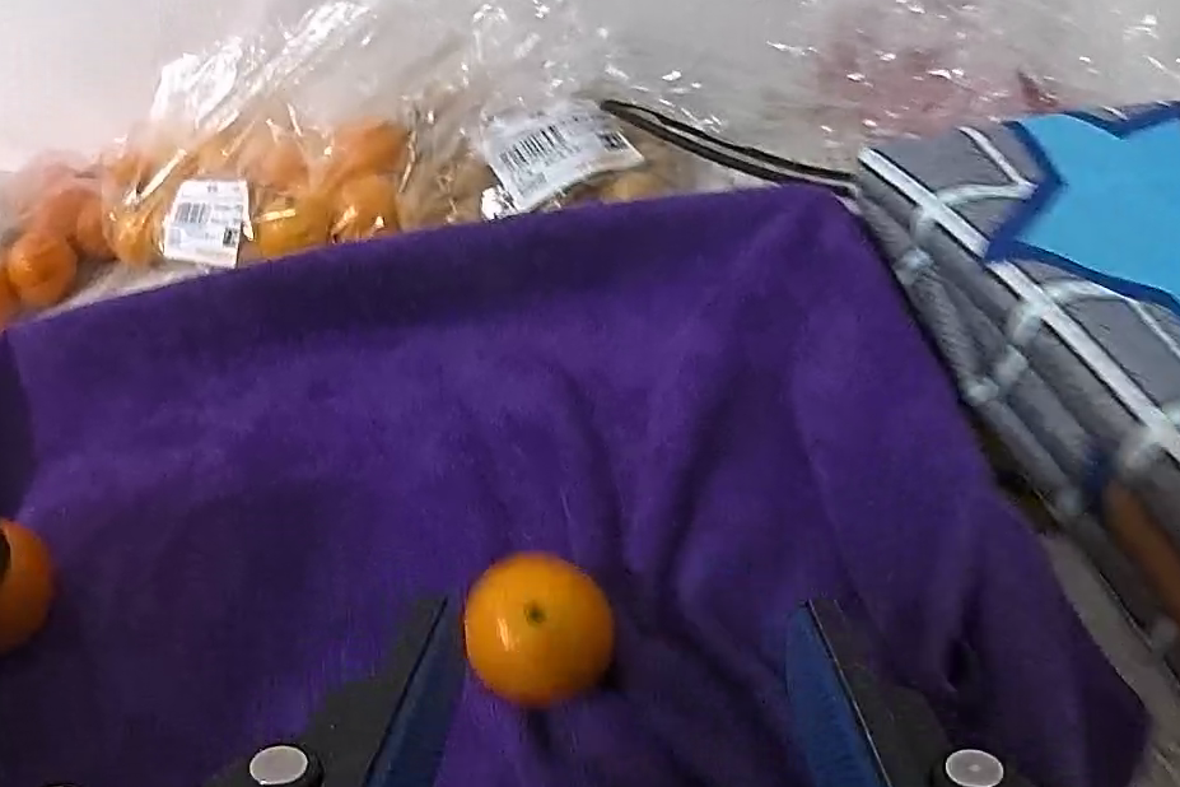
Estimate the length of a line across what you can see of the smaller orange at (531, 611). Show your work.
True size ≈ 3.1 cm
Edge pixels: (512, 556), (562, 700)
Size in pixels = √((562 − 512)² + (700 − 556)²) = 152 px
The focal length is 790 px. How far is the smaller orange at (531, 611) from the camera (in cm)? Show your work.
Depth = focal length × true size / size in pixels = 790 × 3.1 / 152 = 16.1 cm
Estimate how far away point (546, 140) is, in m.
0.28
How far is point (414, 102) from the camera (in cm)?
30.9
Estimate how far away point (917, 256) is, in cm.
21.1
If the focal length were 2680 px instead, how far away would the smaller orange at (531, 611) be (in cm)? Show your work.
Depth = focal length × true size / size in pixels = 2680 × 3.1 / 152 = 54.7 cm
